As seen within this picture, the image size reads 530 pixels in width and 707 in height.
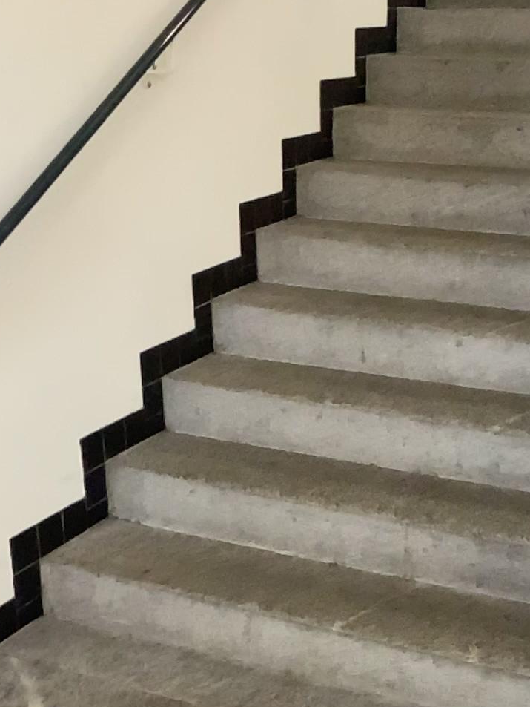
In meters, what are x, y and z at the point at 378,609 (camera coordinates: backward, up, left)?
(-2.73, -0.60, -0.27)

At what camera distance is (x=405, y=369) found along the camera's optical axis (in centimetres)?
330

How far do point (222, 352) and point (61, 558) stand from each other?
854mm

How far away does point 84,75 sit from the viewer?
3.01 meters

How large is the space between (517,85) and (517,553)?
84.8 inches

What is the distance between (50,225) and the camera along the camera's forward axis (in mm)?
2942

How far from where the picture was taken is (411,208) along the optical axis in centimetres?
387

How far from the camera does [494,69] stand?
14.6ft

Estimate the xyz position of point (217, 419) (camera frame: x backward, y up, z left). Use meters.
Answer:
(-3.31, -0.18, 0.13)

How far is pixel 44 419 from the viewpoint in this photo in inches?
119

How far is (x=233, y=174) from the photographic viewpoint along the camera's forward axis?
3788mm

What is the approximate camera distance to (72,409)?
315cm

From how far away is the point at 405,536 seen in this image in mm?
2869

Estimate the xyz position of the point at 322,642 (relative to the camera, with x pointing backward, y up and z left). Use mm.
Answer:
(-2677, -662, -131)
